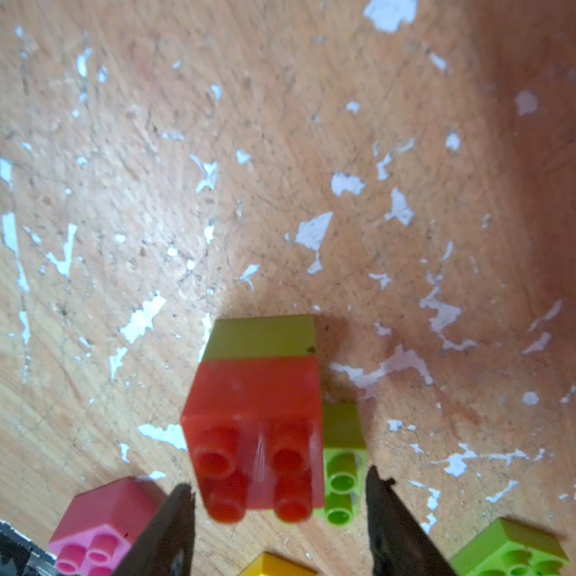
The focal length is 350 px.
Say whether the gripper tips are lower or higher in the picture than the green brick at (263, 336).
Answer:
Lower.
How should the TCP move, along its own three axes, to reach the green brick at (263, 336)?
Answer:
Left 0.6 centimeters, up 3.5 centimeters and forward 2.3 centimeters.
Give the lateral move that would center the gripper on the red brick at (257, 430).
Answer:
Left 0.6 centimeters.
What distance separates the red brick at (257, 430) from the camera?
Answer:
About 7.7 centimeters.
